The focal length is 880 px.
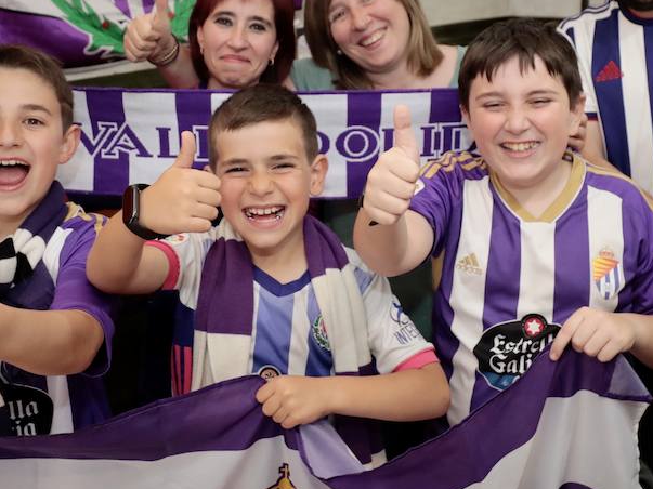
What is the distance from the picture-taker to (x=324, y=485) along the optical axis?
1.40 metres

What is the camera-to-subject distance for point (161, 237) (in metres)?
1.51

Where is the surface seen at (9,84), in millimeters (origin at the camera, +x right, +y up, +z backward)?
(-553, 280, -1529)

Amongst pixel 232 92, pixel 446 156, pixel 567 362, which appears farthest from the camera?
pixel 232 92

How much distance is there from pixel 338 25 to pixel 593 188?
31.6 inches

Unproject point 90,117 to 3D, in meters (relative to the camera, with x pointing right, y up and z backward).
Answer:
(-0.60, 0.32, -2.21)

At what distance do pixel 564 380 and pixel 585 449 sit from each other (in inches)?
5.1

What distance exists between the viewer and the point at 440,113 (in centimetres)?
207

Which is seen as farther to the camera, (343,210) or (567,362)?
(343,210)

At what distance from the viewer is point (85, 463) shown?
1352mm

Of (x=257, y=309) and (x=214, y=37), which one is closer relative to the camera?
(x=257, y=309)

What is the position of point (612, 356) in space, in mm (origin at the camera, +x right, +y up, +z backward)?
(449, -174, -1386)

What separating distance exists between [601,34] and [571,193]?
1.62 feet

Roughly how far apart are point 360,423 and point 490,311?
30cm

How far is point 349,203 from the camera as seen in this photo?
2.14 m

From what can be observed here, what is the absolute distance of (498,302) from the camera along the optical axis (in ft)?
5.14

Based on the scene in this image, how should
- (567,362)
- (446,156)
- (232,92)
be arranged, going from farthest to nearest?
(232,92)
(446,156)
(567,362)

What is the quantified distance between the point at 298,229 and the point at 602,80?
781mm

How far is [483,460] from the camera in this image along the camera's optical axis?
55.1 inches

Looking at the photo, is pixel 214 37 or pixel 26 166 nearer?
pixel 26 166

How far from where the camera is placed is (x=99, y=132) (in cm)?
222

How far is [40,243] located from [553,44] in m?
0.97

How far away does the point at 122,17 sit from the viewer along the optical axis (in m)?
2.89
